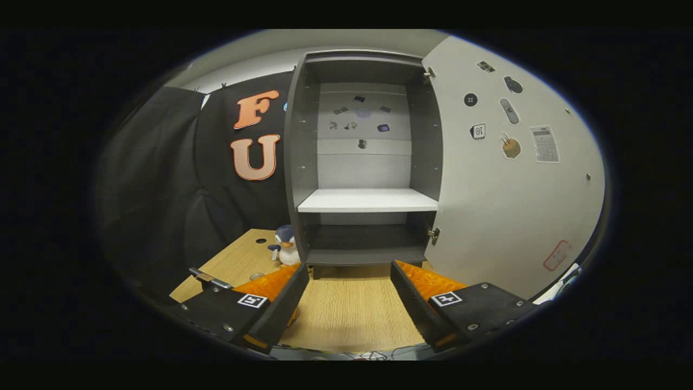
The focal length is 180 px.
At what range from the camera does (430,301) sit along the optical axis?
6.9 cm

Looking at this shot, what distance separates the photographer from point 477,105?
0.160m

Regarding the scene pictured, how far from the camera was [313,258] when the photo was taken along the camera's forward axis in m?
0.405

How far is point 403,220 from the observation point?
63.0cm

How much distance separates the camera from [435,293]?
8.1cm

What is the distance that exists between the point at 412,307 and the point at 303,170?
381mm

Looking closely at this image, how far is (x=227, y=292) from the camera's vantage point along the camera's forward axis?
0.217 feet

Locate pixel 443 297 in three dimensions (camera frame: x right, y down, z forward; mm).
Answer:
(50, 58, 66)

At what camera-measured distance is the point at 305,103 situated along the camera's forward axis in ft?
1.193

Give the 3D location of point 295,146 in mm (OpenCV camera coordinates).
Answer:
(-108, -125, 333)

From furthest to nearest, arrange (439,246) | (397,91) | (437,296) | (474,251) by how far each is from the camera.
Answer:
(397,91) > (439,246) > (474,251) > (437,296)

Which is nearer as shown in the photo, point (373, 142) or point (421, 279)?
point (421, 279)

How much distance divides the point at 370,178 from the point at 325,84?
432mm

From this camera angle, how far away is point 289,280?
10.6cm

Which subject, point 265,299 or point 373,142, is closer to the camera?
point 265,299

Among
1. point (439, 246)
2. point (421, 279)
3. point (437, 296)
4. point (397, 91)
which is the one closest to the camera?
point (437, 296)

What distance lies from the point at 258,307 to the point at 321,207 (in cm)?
29.0

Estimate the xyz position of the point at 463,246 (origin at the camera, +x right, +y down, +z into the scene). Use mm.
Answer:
(202, 93, 243)

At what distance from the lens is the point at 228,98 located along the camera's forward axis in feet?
2.193

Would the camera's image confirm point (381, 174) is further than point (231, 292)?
Yes

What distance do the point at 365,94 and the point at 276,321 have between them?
2.180 feet

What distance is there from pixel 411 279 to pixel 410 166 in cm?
52.9
